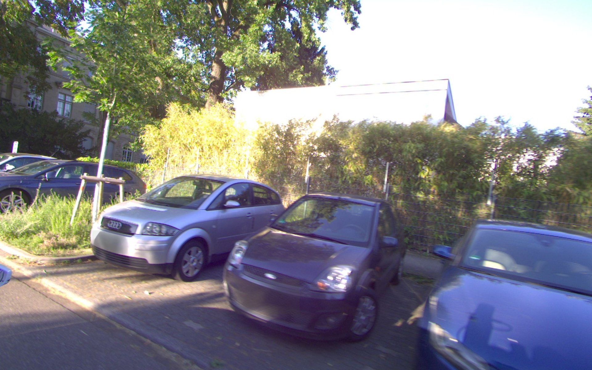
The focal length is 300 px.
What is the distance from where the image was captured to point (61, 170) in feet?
30.4

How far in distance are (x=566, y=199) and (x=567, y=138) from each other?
144cm

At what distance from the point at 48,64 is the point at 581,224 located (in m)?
11.9

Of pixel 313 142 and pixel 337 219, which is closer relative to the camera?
pixel 337 219

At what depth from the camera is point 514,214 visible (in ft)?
24.4

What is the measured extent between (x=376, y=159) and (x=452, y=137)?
200 cm

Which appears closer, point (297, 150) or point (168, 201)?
point (168, 201)

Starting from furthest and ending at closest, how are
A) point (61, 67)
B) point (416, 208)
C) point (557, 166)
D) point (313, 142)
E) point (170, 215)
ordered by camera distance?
point (313, 142) → point (416, 208) → point (557, 166) → point (61, 67) → point (170, 215)

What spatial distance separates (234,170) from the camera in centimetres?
1162

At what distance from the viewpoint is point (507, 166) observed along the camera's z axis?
8.37m

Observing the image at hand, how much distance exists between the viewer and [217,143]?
38.4 feet

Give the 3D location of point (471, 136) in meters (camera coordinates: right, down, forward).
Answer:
(4.25, -1.35, 7.43)

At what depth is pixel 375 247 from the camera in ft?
11.5

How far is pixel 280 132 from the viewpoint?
10.1m

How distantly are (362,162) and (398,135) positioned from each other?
1.23m

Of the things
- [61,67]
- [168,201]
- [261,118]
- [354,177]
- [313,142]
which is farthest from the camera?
[261,118]

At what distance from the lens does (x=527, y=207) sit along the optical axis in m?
7.16

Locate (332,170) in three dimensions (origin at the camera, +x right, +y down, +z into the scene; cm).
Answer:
(111, -69, 954)

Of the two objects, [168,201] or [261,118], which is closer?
[168,201]

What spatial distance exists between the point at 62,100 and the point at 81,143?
10.3m

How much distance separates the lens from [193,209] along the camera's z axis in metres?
4.51

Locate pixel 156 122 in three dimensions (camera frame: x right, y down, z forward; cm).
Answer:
(-766, -372, 1656)

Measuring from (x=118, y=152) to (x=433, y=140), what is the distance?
2059 inches
